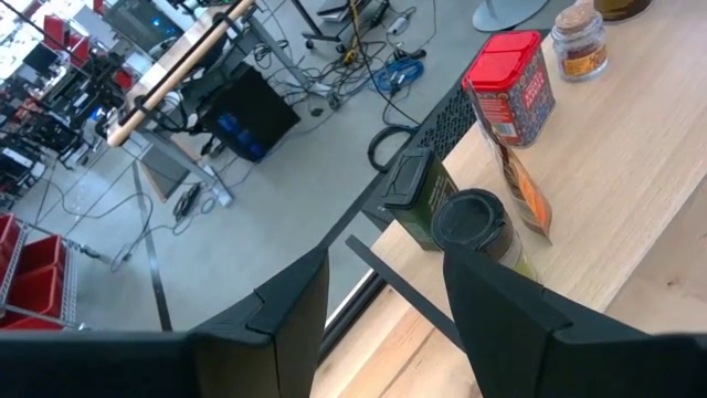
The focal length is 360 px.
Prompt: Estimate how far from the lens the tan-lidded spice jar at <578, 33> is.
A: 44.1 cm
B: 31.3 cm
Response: B

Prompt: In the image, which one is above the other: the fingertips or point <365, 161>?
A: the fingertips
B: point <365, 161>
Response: B

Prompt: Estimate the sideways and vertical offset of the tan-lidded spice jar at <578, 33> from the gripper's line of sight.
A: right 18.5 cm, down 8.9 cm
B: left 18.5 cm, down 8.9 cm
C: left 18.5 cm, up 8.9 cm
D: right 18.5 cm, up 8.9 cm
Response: D

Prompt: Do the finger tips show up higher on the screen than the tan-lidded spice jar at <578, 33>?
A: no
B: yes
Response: A

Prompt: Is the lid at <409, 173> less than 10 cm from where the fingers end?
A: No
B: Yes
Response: A

